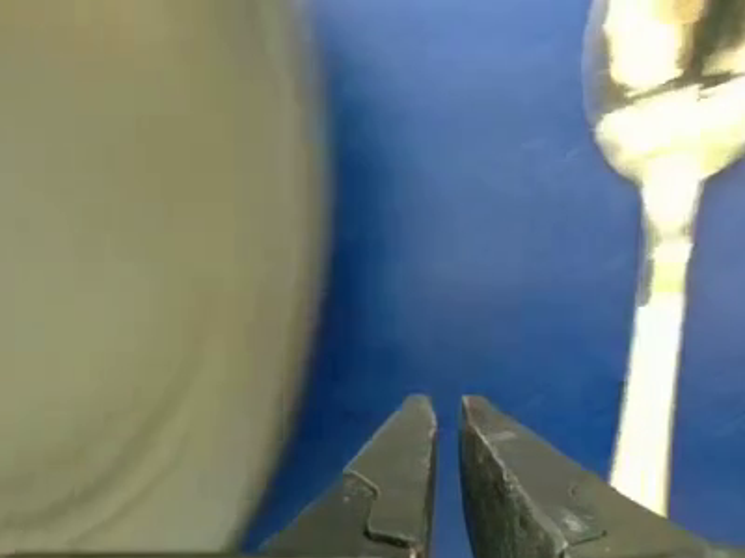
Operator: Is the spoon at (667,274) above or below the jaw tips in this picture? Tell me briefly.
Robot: In the picture, the spoon at (667,274) is above the jaw tips.
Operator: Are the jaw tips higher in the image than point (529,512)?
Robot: Yes.
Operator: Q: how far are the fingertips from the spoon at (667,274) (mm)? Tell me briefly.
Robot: It measures 62 millimeters.
